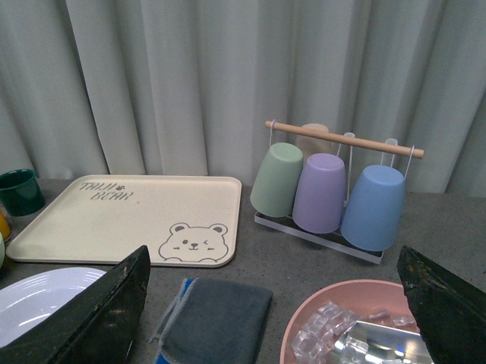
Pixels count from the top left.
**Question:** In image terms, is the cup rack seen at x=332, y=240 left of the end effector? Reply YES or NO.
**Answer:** NO

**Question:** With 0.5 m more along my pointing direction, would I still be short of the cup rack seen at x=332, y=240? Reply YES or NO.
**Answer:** NO

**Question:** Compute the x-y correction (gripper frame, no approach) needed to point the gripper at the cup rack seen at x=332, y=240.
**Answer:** 0.140 m to the right; 0.262 m down

